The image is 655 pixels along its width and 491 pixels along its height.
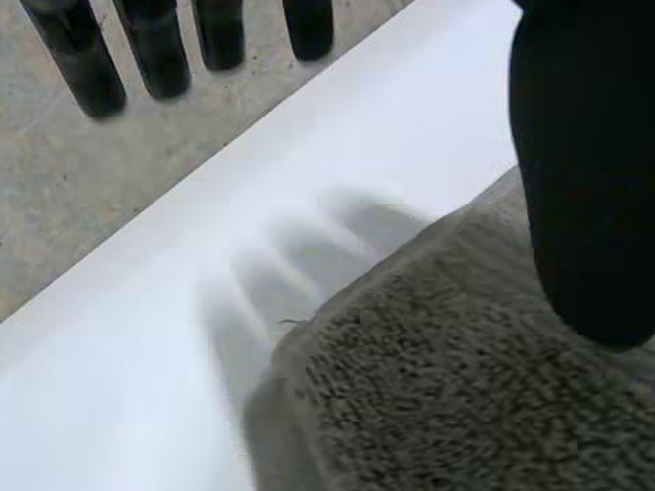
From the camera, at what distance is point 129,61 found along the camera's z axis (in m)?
0.469

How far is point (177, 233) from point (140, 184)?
0.446ft

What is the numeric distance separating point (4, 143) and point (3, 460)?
292 millimetres

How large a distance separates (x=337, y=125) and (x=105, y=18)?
241 millimetres

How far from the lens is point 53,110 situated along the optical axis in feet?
1.509

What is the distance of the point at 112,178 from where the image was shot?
49.3 centimetres

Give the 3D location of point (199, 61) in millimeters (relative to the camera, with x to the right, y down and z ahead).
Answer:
(-120, -172, 491)

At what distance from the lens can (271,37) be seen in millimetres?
508

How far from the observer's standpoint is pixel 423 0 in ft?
1.703

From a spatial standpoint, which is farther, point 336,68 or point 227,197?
point 336,68

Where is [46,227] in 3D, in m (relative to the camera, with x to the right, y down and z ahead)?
(-0.259, -0.016, 0.485)

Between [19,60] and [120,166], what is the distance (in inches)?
4.69

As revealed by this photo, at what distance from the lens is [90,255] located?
0.494 metres

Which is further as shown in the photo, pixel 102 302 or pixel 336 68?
pixel 336 68

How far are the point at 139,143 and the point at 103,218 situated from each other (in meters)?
0.079

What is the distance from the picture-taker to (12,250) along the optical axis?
1.577 ft

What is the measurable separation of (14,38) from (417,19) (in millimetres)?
349

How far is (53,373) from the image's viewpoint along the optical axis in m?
0.324

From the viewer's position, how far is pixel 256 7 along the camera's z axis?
49.5 centimetres

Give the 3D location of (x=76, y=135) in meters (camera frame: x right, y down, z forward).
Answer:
(-0.226, -0.099, 0.472)
